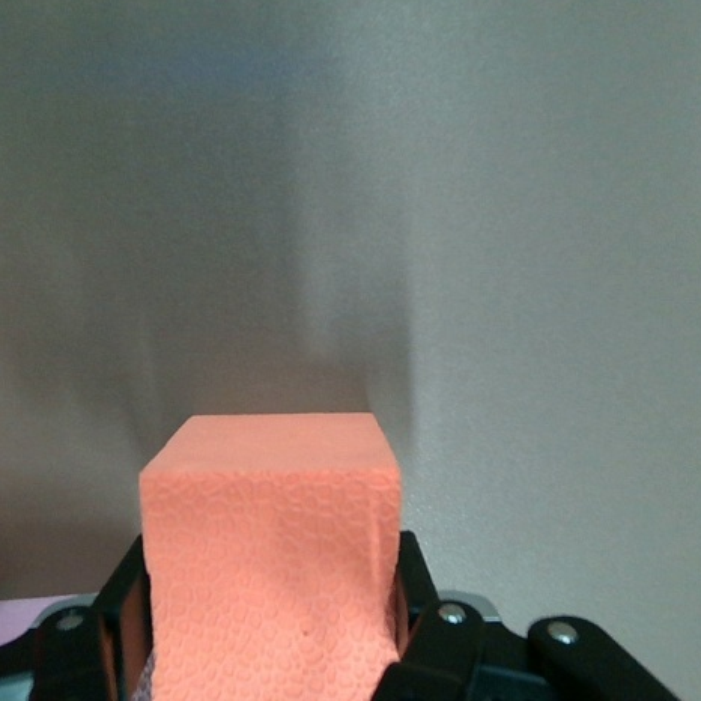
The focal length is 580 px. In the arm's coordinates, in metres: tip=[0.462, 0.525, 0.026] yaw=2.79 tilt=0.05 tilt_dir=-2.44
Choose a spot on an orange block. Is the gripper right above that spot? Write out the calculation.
Orange block: at (270, 551)
Spot straight below the gripper: (276, 554)
Offset right in the picture ~ 0.000 m
Offset up in the picture ~ 0.017 m
Picture right, in the arm's axes = (cos(yaw), sin(yaw)) = (cos(2.79), sin(2.79)) = (-0.939, 0.344)
Picture up, in the arm's axes = (-sin(yaw), cos(yaw)) = (-0.344, -0.939)
Move = offset right * picture right + offset up * picture up = 0.000 * (-0.939, 0.344) + 0.017 * (-0.344, -0.939) = (-0.006, -0.016) m
Goal = tip + move = (0.462, 0.525) + (-0.006, -0.016) = (0.456, 0.509) m
Distance to move = sqrt((-0.006)**2 + (-0.016)**2) = 0.017 m
Lined up (within 0.02 m)? 0.017 < 0.02, so yes
